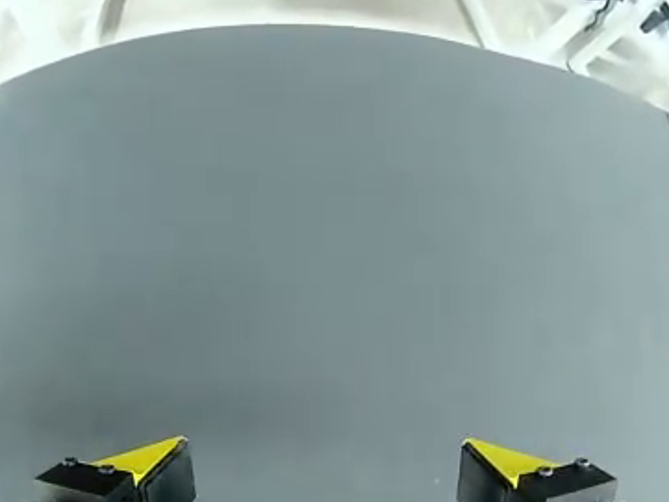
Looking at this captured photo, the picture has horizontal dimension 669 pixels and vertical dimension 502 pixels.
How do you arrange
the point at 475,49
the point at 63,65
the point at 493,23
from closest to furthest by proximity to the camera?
the point at 63,65
the point at 475,49
the point at 493,23

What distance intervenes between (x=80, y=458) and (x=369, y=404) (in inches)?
8.87

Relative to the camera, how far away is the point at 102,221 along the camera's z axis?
26.1cm

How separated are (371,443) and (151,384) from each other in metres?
0.165

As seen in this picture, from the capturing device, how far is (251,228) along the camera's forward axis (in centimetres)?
28.0

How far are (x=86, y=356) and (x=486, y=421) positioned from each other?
315mm

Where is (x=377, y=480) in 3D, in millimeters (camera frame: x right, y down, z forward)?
(33, 169, 254)

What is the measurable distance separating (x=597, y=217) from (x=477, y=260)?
177mm

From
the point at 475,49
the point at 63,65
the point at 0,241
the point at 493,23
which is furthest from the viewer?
the point at 493,23

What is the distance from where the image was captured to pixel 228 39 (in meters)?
0.317

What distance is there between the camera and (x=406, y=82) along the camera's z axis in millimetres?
339

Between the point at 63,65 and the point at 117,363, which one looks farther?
the point at 63,65

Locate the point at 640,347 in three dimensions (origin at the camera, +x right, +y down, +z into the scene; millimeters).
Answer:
(344, 91, 332)

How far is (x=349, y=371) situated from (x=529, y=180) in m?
0.246

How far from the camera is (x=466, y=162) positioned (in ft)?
1.081

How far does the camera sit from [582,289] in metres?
0.327

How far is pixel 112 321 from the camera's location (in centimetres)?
24.6

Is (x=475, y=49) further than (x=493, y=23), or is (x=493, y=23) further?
(x=493, y=23)

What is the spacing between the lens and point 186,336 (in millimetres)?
254

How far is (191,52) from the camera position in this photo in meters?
0.308

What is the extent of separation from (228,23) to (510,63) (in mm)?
1230

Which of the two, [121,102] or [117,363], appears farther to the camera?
[121,102]

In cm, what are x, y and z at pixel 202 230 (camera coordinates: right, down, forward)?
(-9.5, -1.7, 27.4)
